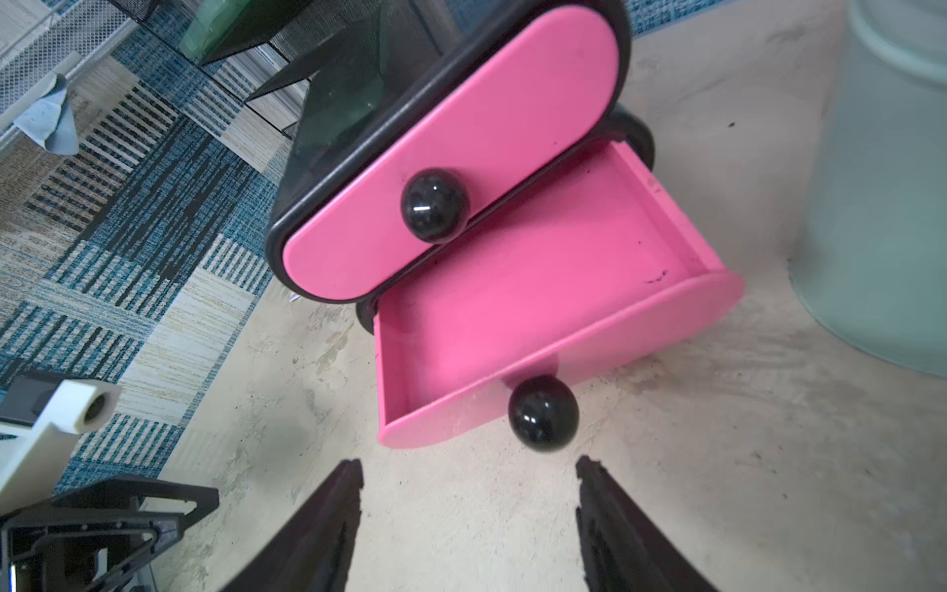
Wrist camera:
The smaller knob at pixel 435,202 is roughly 3.0 cm across.
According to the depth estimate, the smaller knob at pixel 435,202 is 13.9 cm from the camera.
